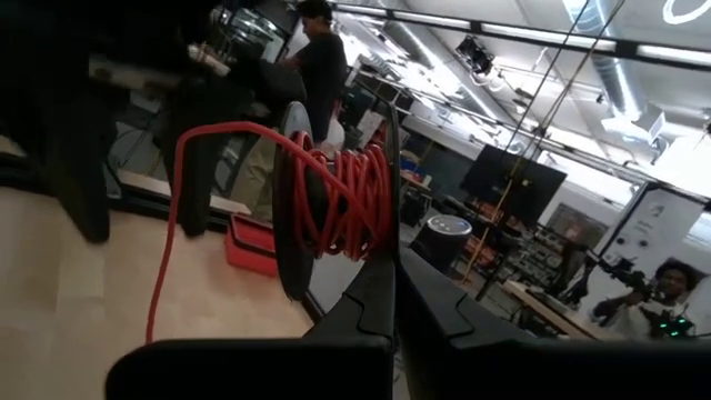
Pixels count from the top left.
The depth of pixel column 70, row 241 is 0.46 metres.
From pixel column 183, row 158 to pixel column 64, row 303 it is 0.33 metres.
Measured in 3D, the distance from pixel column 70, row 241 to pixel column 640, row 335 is 2.87 metres.
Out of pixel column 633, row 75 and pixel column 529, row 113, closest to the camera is pixel column 633, row 75.
